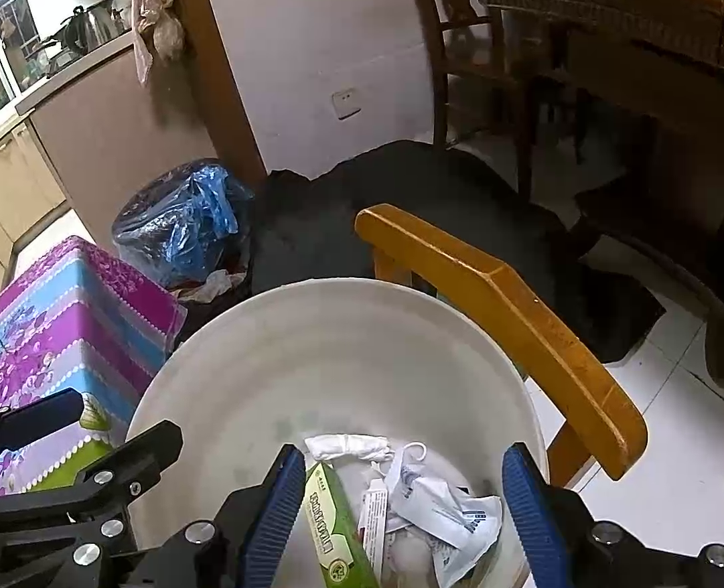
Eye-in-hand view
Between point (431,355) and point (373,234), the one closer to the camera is point (431,355).
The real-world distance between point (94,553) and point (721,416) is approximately 40 inches.
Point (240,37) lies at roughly 36 inches from the camera.
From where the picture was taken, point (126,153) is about 45 inches away.
